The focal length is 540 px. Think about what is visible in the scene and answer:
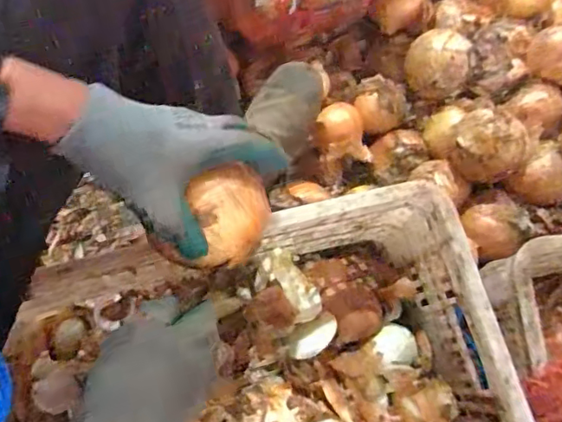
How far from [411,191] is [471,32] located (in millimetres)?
373

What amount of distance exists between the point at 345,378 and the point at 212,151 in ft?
1.140

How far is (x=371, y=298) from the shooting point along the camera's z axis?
67.0 centimetres

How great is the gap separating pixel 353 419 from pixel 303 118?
1.298 ft

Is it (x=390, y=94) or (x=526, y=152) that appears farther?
(x=390, y=94)

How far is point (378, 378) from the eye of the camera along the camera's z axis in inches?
26.39

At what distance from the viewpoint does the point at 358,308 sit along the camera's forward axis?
0.665 m

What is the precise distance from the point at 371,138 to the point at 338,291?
0.299 meters

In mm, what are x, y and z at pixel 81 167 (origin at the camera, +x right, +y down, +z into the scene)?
(-153, -33, 405)

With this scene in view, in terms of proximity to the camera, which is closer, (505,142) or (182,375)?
(182,375)

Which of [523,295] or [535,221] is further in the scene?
[535,221]

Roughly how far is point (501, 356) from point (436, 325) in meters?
0.115

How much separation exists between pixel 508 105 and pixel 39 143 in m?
0.617

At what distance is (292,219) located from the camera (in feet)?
1.856

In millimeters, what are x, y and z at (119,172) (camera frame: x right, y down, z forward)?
(-126, -30, 413)

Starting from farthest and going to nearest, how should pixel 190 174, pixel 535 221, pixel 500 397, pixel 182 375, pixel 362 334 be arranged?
pixel 535 221, pixel 362 334, pixel 500 397, pixel 190 174, pixel 182 375

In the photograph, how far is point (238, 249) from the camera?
0.465 m

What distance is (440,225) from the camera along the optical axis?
0.586 metres

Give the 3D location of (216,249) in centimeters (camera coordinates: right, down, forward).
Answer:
(-5.4, 3.2, 45.3)

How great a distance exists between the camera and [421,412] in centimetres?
63.4

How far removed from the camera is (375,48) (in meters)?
0.886

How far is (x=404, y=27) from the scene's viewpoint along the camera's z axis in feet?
2.813

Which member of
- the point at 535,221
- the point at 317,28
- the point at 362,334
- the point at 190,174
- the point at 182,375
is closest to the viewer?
the point at 182,375
